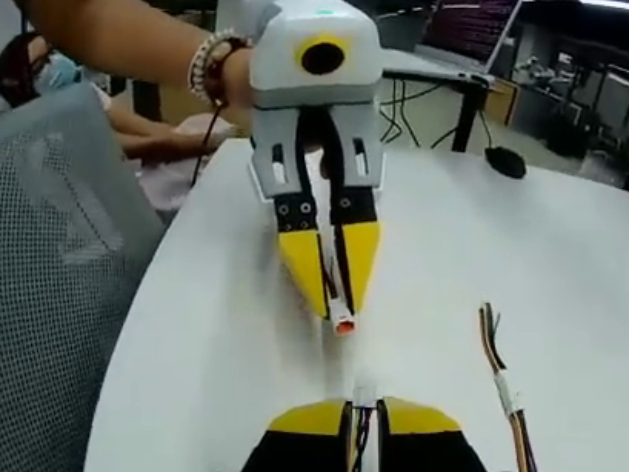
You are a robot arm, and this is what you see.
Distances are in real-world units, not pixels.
> I'm wondering how far point (569, 69) is from point (589, 426). Tell me briefly.
~550.8 cm
> Camera-to-point (139, 163) range? Tell me briefly.
The camera is 79.2 cm from point (139, 163).
> Which sits closer to the camera, point (103, 392) or point (455, 13), in this frame? Tell me briefly.
That's point (103, 392).
> Is point (563, 42) further away from the camera than point (492, 351)?
Yes.
> What's the distance to point (589, 426) from the camera position? Tell me briefly.
I'd estimate 13.8 cm.
